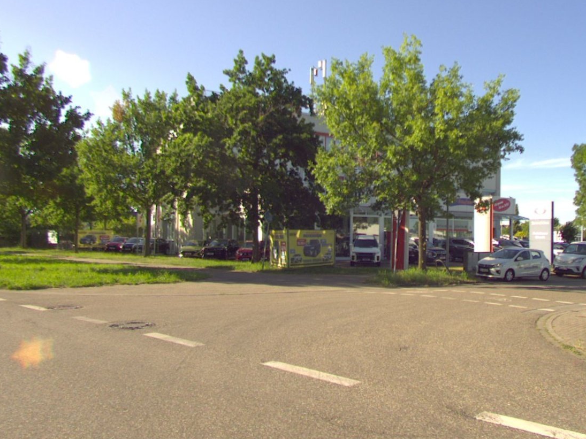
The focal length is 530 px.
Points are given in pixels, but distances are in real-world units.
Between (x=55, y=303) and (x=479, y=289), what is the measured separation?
1393 cm

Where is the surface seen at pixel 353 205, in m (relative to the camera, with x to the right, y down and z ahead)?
(2.72, -0.59, 23.65)

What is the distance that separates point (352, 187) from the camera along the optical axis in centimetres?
2083

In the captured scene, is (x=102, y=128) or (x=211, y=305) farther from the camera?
(x=102, y=128)

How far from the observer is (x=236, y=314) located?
1163cm

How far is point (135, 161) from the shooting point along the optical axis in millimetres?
33677

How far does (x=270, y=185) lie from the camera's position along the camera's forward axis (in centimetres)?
2688

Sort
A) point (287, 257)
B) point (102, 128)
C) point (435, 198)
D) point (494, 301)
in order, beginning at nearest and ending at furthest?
point (494, 301)
point (435, 198)
point (287, 257)
point (102, 128)

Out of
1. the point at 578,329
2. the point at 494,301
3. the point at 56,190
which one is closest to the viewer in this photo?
the point at 578,329

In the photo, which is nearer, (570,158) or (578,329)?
(578,329)

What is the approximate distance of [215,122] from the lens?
88.2ft

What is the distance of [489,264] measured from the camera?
75.9ft

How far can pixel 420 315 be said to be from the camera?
11736 mm

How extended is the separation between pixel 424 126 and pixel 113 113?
24.8 m

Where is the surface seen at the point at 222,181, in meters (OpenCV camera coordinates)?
(-3.41, -1.80, 26.63)

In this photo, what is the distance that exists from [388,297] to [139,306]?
6982mm

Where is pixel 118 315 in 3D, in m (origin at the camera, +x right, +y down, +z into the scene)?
(-3.64, 1.96, 11.59)

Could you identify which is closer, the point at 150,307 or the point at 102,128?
the point at 150,307

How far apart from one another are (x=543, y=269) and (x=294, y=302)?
15062 mm

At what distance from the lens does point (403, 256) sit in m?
27.2

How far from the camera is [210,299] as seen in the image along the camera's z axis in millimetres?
15275

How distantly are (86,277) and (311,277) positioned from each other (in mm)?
9185

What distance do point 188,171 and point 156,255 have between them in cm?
1885
